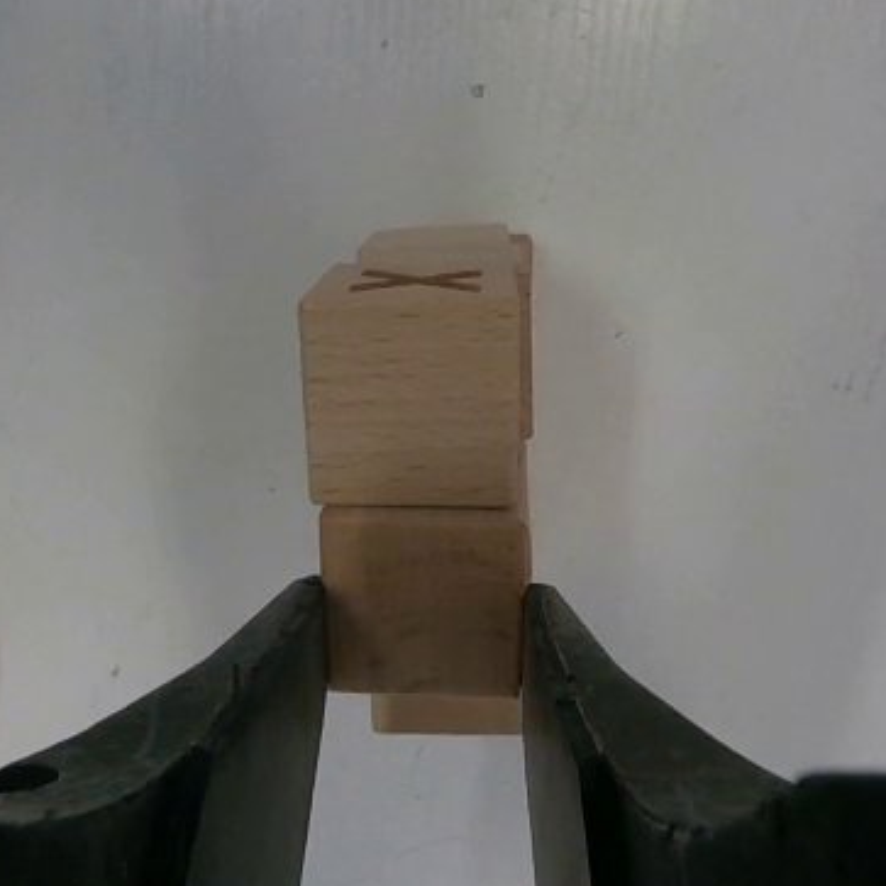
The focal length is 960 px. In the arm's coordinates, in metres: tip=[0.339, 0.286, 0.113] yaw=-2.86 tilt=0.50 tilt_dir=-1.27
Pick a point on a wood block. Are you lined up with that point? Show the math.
Wood block: pixel (425, 584)
Where the gripper would land: (424, 602)
Gap right in the picture ≈ 0.000 m
Gap up in the picture ≈ 0.005 m
Picture right, in the arm's axes = (cos(yaw), sin(yaw)) = (cos(-2.86), sin(-2.86)) = (-0.961, -0.278)
Picture up, in the arm's axes = (-sin(yaw), cos(yaw)) = (0.278, -0.961)
Move = gap right × picture right + gap up × picture up = 0.000 × (-0.961, -0.278) + 0.005 × (0.278, -0.961) = (0.001, -0.005) m
Goal = tip + move = (0.339, 0.286) + (0.001, -0.005) = (0.340, 0.281) m
Length of the move = √(0.001² + (-0.005)²) = 0.005 m
Lined up (within 0.02 m)? 0.005 < 0.02, so yes
